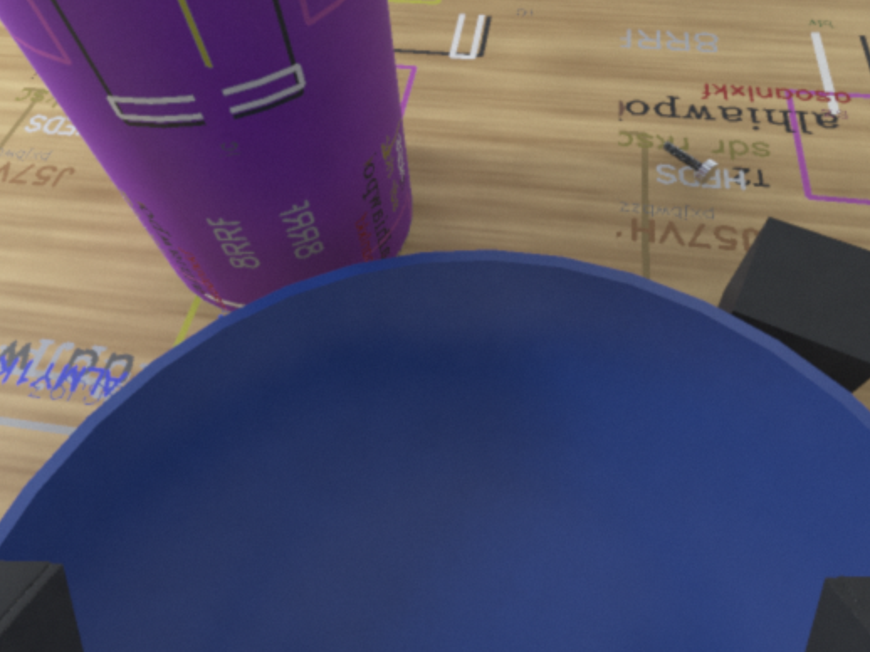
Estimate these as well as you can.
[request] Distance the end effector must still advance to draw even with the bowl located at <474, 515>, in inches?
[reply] Something like 2 in.
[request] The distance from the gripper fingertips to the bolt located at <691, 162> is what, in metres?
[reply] About 0.16 m straight-line.
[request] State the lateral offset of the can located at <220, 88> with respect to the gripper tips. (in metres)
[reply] About 0.04 m left, I think.
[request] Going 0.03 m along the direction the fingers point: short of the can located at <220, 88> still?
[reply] Yes.
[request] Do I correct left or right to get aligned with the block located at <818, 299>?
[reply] Confirmed: right.
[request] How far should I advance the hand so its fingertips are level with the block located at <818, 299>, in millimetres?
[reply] Estimated 62 mm.
